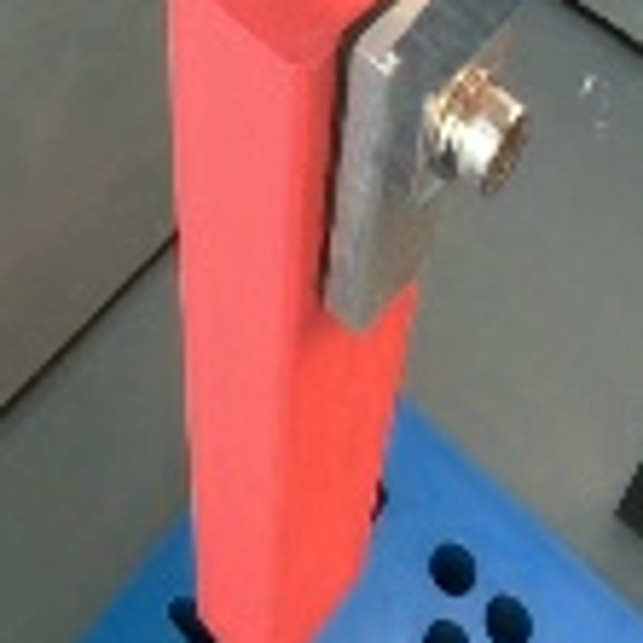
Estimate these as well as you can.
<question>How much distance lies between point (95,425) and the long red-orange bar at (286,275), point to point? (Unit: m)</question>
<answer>~0.332 m.</answer>
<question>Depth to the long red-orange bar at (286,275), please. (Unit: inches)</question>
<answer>~5.5 in.</answer>
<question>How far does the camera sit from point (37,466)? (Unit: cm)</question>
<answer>~43.7 cm.</answer>
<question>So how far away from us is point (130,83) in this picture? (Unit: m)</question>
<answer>~0.488 m.</answer>
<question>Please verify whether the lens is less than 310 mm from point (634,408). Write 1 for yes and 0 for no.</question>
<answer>0</answer>
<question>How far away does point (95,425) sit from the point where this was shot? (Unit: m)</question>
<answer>~0.450 m.</answer>
